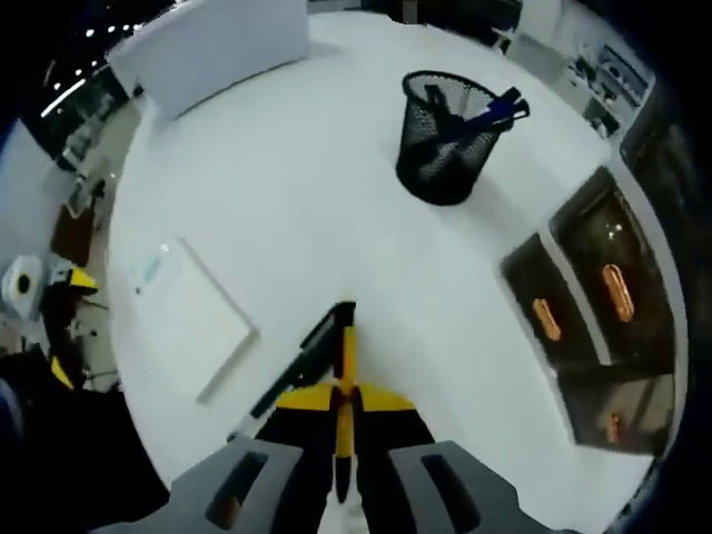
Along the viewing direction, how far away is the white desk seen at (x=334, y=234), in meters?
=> 0.196 meters
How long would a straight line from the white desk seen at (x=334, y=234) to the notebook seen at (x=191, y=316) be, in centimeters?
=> 14.2 centimeters
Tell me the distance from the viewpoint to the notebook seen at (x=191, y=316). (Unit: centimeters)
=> 16.4 centimeters
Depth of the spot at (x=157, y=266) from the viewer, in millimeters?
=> 183 millimeters
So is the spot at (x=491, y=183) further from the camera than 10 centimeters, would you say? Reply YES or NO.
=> YES
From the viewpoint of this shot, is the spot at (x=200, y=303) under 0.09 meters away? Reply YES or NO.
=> NO
